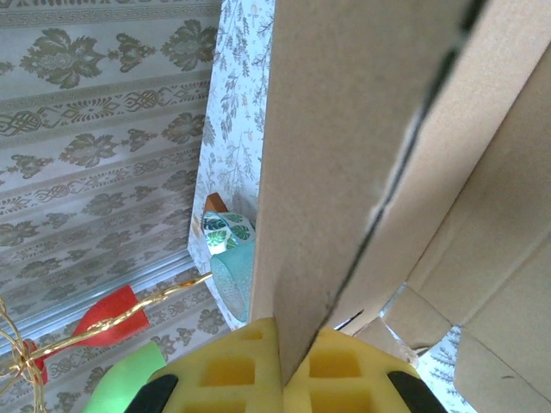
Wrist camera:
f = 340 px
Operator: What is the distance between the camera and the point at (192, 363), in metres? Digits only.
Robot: 0.067
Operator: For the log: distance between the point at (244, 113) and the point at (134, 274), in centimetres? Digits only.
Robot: 63.5
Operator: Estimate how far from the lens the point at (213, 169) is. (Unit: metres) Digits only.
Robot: 0.536
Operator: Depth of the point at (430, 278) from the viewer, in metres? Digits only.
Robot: 0.251
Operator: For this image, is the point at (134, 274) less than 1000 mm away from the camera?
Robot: Yep
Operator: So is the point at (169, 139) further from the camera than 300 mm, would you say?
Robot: Yep
